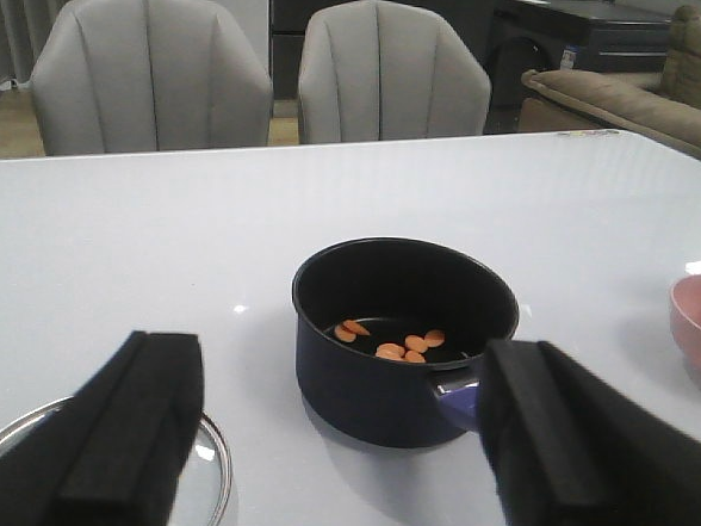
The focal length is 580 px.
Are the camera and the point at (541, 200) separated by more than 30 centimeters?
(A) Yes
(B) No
(A)

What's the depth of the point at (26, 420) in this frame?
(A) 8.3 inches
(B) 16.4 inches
(B)

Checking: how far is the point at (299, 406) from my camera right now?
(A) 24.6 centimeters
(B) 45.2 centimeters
(B)

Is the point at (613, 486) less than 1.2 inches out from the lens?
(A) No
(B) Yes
(A)

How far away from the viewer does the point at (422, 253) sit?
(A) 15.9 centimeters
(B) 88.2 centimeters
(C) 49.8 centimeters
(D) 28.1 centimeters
(C)

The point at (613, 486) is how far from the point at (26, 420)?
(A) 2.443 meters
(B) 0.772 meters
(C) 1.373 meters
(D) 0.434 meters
(D)

